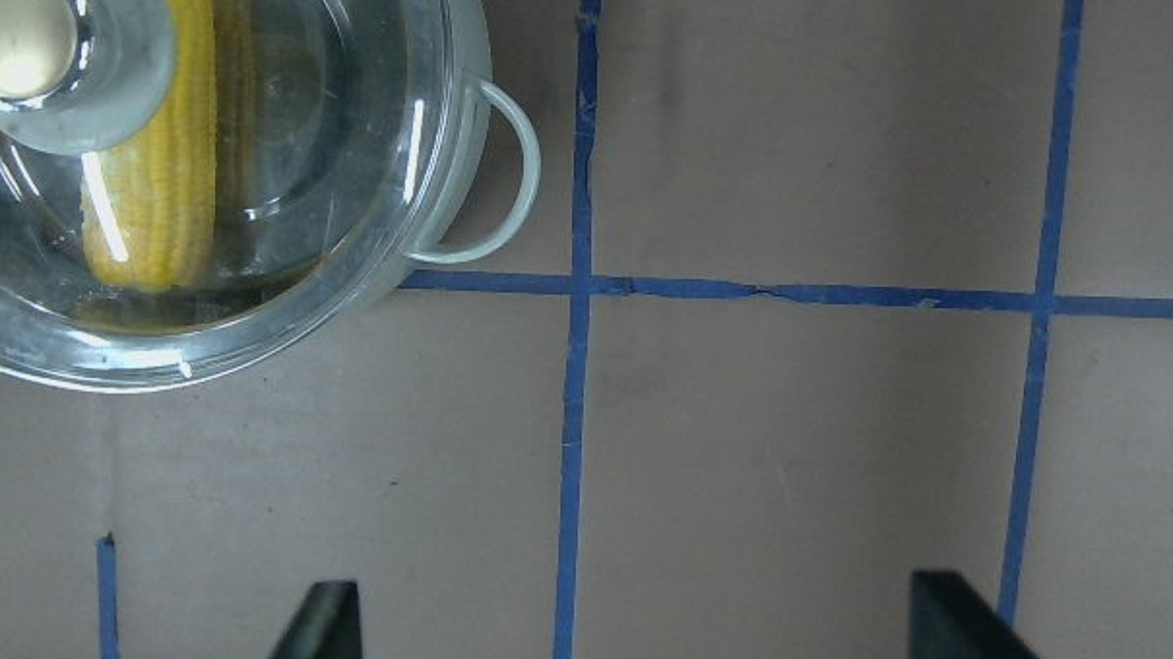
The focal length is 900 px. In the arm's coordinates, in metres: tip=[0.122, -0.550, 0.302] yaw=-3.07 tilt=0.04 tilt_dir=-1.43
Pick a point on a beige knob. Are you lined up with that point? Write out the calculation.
Beige knob: at (12, 37)
Going straight down, the gripper lands at: (589, 341)
Gap right in the picture ≈ -0.166 m
Gap up in the picture ≈ 0.121 m
Picture right, in the arm's axes = (cos(yaw), sin(yaw)) = (cos(-3.07), sin(-3.07)) = (-0.997, -0.072)
Picture up, in the arm's axes = (-sin(yaw), cos(yaw)) = (0.072, -0.997)
Move = gap right · picture right + gap up · picture up = -0.166 · (-0.997, -0.072) + 0.121 · (0.072, -0.997) = (0.174, -0.109) m
Target = tip + move = (0.122, -0.550) + (0.174, -0.109) = (0.296, -0.659) m
Length of the move = √(0.174² + (-0.109)²) = 0.205 m
Lined up (within 0.02 m)? 0.205 ≥ 0.02, so no
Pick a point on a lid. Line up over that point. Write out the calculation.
Lid: at (194, 80)
Going straight down, the gripper lands at: (589, 341)
Gap right in the picture ≈ -0.158 m
Gap up in the picture ≈ 0.125 m
Picture right, in the arm's axes = (cos(yaw), sin(yaw)) = (cos(-3.07), sin(-3.07)) = (-0.997, -0.072)
Picture up, in the arm's axes = (-sin(yaw), cos(yaw)) = (0.072, -0.997)
Move = gap right · picture right + gap up · picture up = -0.158 · (-0.997, -0.072) + 0.125 · (0.072, -0.997) = (0.167, -0.113) m
Target = tip + move = (0.122, -0.550) + (0.167, -0.113) = (0.289, -0.663) m
Length of the move = √(0.167² + (-0.113)²) = 0.202 m
Lined up before the move (within 0.02 m)? 0.202 ≥ 0.02, so no
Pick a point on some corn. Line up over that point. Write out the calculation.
Corn: at (146, 192)
Going straight down, the gripper lands at: (589, 341)
Gap right in the picture ≈ -0.177 m
Gap up in the picture ≈ 0.080 m
Picture right, in the arm's axes = (cos(yaw), sin(yaw)) = (cos(-3.07), sin(-3.07)) = (-0.997, -0.072)
Picture up, in the arm's axes = (-sin(yaw), cos(yaw)) = (0.072, -0.997)
Move = gap right · picture right + gap up · picture up = -0.177 · (-0.997, -0.072) + 0.080 · (0.072, -0.997) = (0.182, -0.067) m
Target = tip + move = (0.122, -0.550) + (0.182, -0.067) = (0.304, -0.617) m
Length of the move = √(0.182² + (-0.067)²) = 0.194 m
Lined up before the move (within 0.02 m)? 0.194 ≥ 0.02, so no
